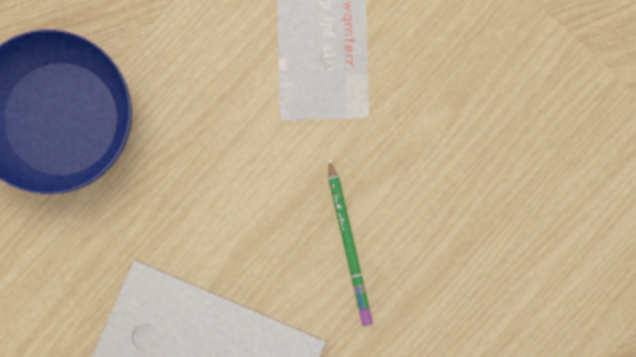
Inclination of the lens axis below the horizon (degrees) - 83 deg
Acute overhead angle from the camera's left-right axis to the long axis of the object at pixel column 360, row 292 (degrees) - 77 deg
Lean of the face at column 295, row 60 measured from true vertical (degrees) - 90 deg
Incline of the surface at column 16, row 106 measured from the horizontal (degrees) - 0 deg
